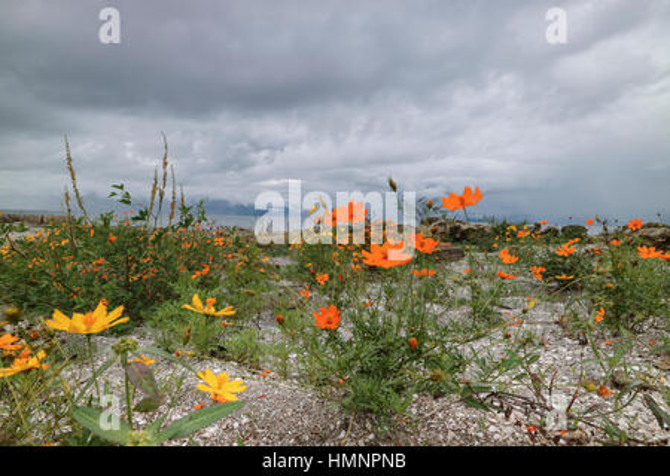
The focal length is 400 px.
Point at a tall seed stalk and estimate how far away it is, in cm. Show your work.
Location: (75, 180)
Edge pixels: (66, 136), (87, 220)
Apparent size = sqrt((87 - 66)**2 + (220 - 136)**2) = 87 px
True size ~ 17.7 cm
Distance = focal length * true size / apparent size = 400 * 17.7 / 87 = 81.4 cm
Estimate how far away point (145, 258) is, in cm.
87.8
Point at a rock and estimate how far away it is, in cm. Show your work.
Location: (459, 231)
Edge pixels: (431, 229), (493, 232)
Apparent size = sqrt((493 - 431)**2 + (232 - 229)**2) = 62 px
True size ~ 36.3 cm
Distance = focal length * true size / apparent size = 400 * 36.3 / 62 = 234.2 cm
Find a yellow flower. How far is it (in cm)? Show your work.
Location: (88, 320)
Edge pixels: (46, 325), (127, 317)
Apparent size = sqrt((127 - 46)**2 + (325 - 317)**2) = 81 px
True size ~ 6.4 cm
Distance = focal length * true size / apparent size = 400 * 6.4 / 81 = 31.6 cm
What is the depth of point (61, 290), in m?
0.788
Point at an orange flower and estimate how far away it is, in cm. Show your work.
Location: (386, 255)
Edge pixels: (364, 256), (410, 255)
Apparent size = sqrt((410 - 364)**2 + (256 - 255)**2) = 46 px
True size ~ 5.2 cm
Distance = focal length * true size / apparent size = 400 * 5.2 / 46 = 45.2 cm
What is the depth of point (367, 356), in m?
0.437
